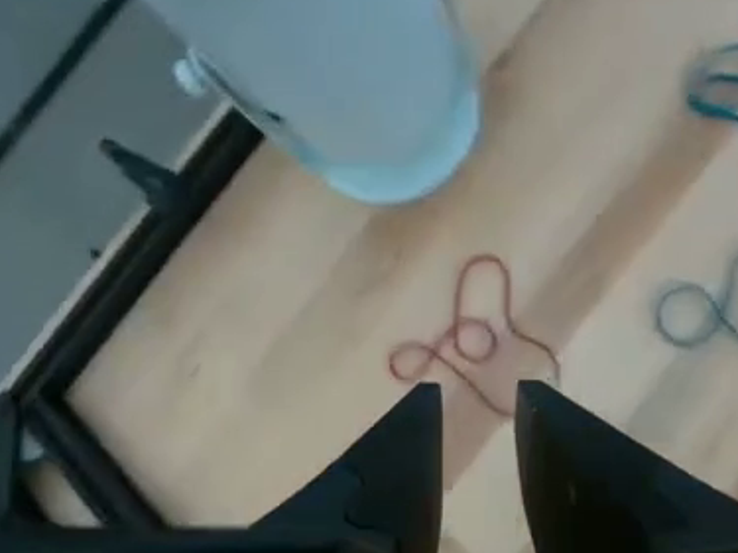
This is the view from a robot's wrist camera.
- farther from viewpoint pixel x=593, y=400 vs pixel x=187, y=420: pixel x=187, y=420
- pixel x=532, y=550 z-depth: 29.0 cm
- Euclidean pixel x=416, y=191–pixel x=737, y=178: 16.4 cm
